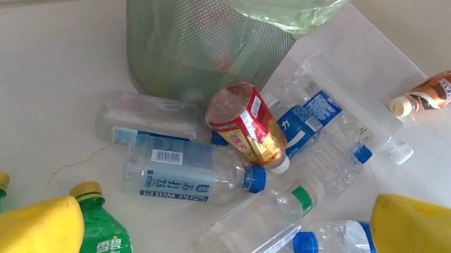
[request] If you faced the camera, which of your ears, right or left, would be nearer to the yellow cap near (86, 191)?
[reply] right
[request] Is the gripper's left side, from the camera's view, the side facing the yellow cap near (86, 191)?
[reply] yes
